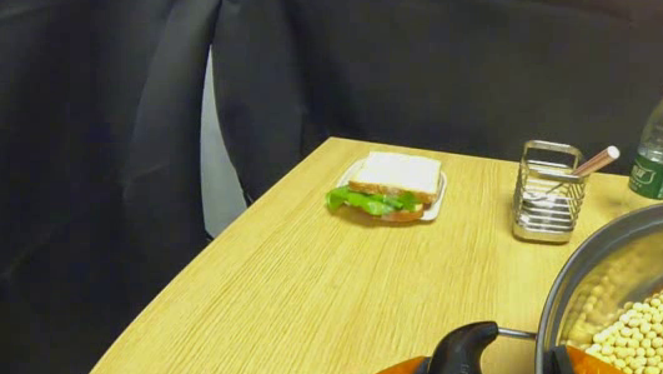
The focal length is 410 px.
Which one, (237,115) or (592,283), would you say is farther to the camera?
(237,115)

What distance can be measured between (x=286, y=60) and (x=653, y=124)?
696 mm

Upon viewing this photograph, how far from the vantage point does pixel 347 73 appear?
2.518 feet

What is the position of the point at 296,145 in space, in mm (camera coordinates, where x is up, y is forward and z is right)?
(102, 907, -82)

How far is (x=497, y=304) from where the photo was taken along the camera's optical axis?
0.342 meters

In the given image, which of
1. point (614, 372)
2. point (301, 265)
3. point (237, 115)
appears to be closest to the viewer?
point (614, 372)

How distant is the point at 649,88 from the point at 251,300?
0.725 m

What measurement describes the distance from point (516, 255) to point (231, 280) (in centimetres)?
31.0

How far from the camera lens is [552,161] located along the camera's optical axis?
44.8 cm

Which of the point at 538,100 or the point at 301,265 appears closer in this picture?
the point at 301,265

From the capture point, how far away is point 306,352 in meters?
0.311

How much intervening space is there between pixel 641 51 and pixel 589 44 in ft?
0.323

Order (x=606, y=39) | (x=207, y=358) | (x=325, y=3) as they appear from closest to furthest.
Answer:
(x=207, y=358)
(x=606, y=39)
(x=325, y=3)

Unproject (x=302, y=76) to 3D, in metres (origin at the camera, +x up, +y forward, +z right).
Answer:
(0.257, 0.826, -0.072)

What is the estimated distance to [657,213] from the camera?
17.7 cm

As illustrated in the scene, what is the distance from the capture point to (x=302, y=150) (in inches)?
36.39

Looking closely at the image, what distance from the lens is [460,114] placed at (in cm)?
71.1

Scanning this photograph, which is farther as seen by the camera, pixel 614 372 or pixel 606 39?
pixel 606 39

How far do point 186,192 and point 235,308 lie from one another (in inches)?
18.67

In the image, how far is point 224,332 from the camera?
33.0 centimetres

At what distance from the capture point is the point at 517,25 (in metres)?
0.577

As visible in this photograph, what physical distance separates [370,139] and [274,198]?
0.354m

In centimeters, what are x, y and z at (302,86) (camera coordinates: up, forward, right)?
(23.7, 84.0, -7.1)
